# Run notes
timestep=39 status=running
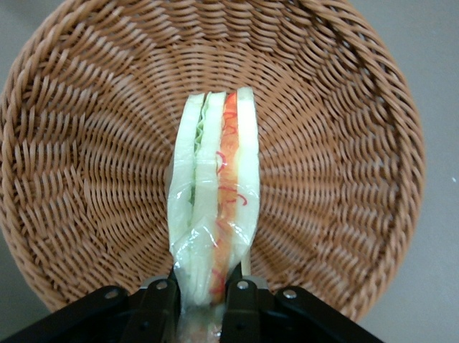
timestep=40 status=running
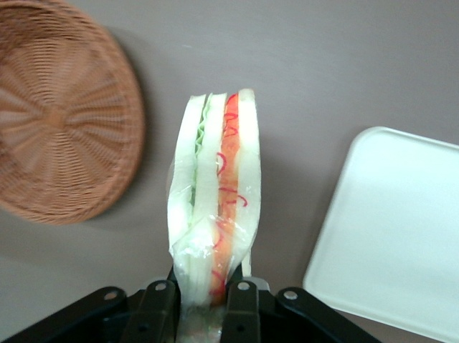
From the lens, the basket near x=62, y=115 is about 39.1 cm away.
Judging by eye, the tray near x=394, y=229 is 37.5 cm from the camera.
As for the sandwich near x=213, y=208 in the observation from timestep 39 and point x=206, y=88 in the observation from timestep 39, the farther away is point x=206, y=88 in the observation from timestep 39.
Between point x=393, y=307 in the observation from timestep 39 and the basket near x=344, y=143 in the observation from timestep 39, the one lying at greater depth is point x=393, y=307 in the observation from timestep 39.
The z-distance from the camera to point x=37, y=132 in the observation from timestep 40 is 40.4 cm.
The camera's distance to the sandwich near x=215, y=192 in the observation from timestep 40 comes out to 14.4 cm.
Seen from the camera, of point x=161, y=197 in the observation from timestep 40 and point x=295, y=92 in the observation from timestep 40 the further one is point x=161, y=197 in the observation from timestep 40.
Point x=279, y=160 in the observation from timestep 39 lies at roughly 22.2 cm from the camera.
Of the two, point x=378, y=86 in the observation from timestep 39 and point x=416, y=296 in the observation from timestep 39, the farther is point x=416, y=296 in the observation from timestep 39.
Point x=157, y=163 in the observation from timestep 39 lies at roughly 22.6 cm from the camera.
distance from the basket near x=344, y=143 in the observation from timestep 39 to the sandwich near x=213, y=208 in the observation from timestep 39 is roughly 13.2 cm
